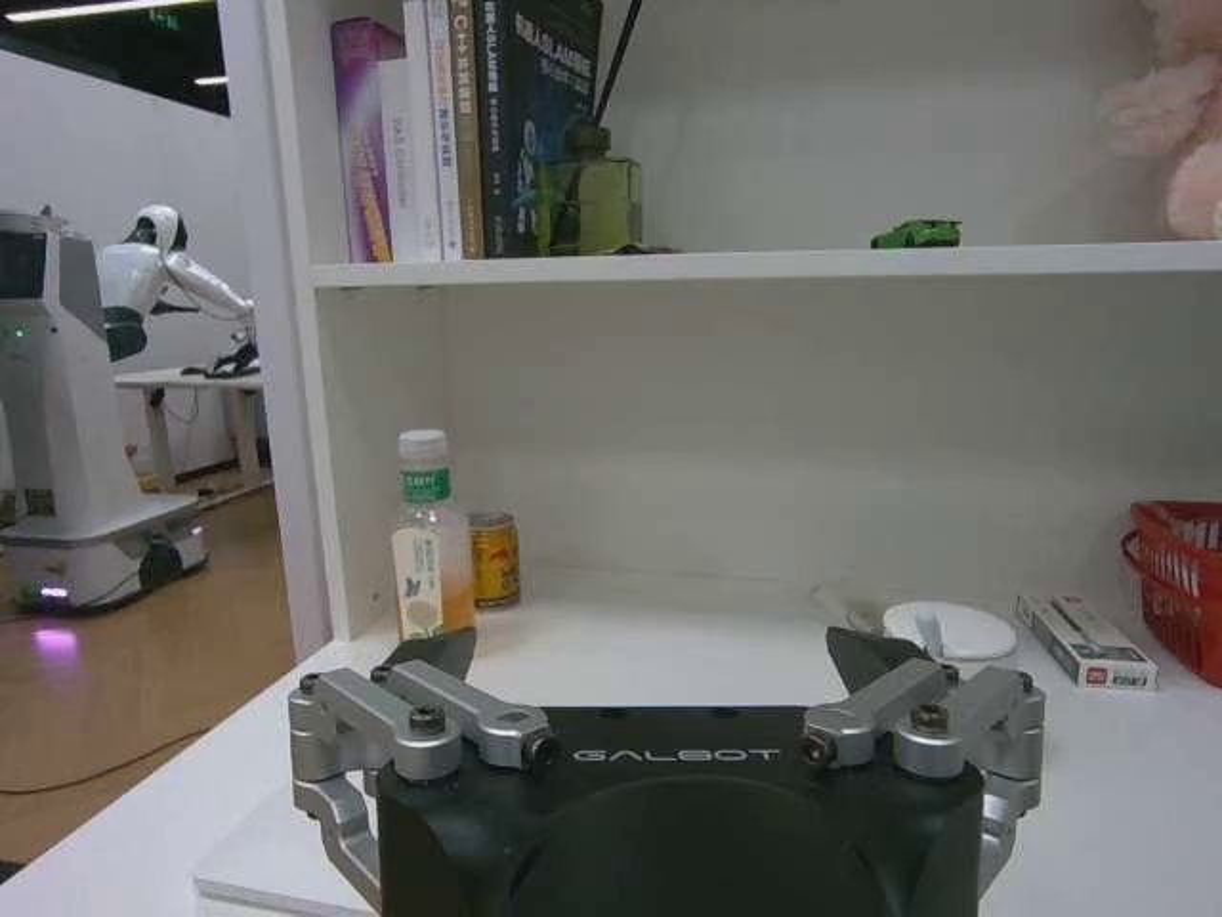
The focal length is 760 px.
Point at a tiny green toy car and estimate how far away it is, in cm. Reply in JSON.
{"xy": [915, 234], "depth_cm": 56.7}
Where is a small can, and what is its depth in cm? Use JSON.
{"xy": [493, 558], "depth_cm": 75.6}
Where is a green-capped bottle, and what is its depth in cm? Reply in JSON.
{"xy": [430, 554], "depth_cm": 63.6}
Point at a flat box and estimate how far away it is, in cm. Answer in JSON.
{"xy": [1083, 640], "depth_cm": 63.8}
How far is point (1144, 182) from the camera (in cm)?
67.3
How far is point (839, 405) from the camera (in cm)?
78.3
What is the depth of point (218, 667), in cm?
222.1
